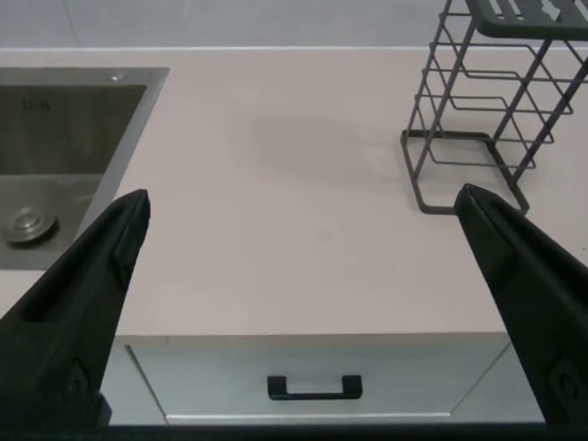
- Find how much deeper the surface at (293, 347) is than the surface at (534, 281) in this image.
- Roughly 10.2 inches
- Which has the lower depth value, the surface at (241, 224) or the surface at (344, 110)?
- The surface at (241, 224)
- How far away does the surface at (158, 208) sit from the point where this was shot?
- Roughly 16.6 inches
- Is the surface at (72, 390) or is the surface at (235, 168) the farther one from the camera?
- The surface at (235, 168)
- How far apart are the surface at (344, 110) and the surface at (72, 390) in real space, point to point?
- Roughly 21.8 inches
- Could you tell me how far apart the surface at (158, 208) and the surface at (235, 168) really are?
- Roughly 4.1 inches
